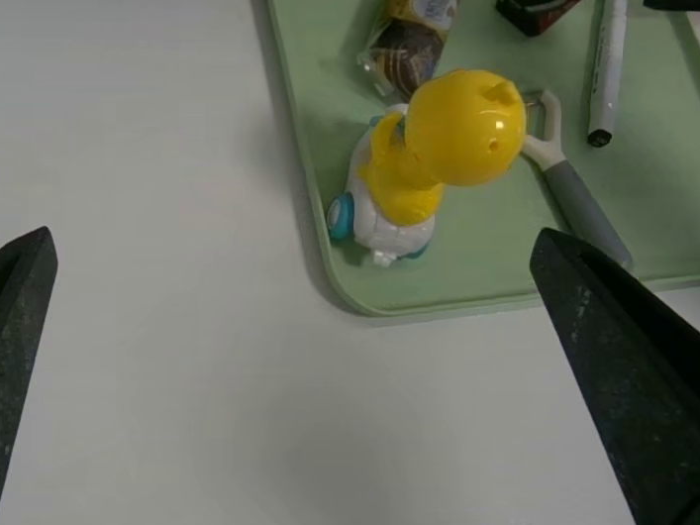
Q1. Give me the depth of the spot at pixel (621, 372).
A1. 10.3 centimetres.

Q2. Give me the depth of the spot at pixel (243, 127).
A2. 36.7 centimetres.

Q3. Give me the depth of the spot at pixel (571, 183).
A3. 45.0 centimetres.

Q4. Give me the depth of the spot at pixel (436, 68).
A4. 45.3 centimetres.

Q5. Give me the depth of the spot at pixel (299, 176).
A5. 37.5 centimetres.

